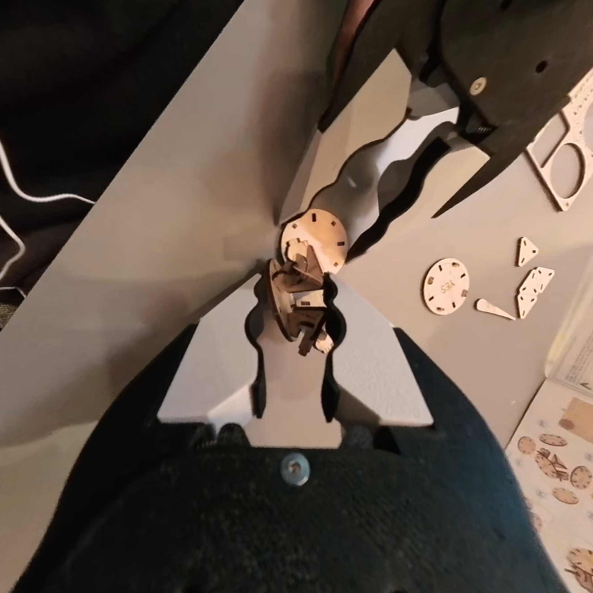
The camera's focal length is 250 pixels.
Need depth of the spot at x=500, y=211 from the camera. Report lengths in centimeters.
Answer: 24.1 cm
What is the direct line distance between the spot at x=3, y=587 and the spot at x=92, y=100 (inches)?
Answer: 12.2 in
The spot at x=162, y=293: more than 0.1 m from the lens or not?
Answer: yes
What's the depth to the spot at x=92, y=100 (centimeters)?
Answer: 13.6 cm
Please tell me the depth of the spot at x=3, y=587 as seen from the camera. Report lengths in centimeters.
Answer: 16.3 cm
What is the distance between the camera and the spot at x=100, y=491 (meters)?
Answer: 0.050 m
